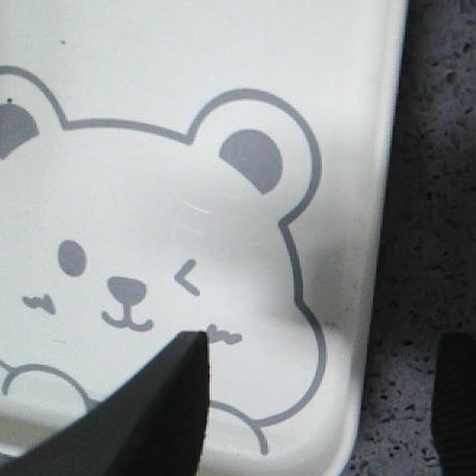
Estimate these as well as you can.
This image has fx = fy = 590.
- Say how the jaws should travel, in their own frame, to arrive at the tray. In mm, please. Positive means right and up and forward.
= [-40, +39, +51]
